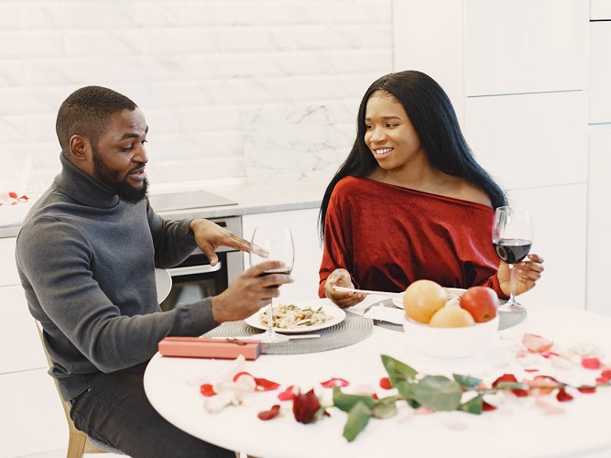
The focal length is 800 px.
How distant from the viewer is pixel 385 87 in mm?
2501

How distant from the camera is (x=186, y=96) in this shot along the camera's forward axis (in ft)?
12.4

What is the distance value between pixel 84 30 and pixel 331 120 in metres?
1.25

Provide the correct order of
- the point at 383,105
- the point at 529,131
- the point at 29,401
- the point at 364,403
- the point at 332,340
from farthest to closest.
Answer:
the point at 529,131 > the point at 29,401 > the point at 383,105 > the point at 332,340 > the point at 364,403

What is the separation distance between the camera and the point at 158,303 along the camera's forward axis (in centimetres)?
236

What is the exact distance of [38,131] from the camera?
11.7 ft

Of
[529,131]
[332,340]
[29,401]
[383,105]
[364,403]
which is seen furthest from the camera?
[529,131]

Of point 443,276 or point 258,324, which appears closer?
point 258,324

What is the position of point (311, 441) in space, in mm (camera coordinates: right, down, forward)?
(11, 350, 1317)

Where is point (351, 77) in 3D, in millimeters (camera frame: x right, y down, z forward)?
(231, -765, 4026)

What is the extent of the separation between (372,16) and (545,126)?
102 cm

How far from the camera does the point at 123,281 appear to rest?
2.14 m

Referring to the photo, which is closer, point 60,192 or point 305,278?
point 60,192

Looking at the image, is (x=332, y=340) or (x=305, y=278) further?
(x=305, y=278)

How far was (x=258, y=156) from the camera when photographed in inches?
153

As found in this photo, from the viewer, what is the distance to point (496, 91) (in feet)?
11.8

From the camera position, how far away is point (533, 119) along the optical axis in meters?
3.70

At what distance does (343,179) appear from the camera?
2.64 metres

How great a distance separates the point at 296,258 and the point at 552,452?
2141 mm

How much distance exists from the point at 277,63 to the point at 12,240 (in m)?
1.55

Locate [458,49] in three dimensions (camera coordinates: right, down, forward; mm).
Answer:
(678, -794, 3532)

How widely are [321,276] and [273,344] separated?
2.38ft

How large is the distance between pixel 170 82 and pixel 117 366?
7.12 feet
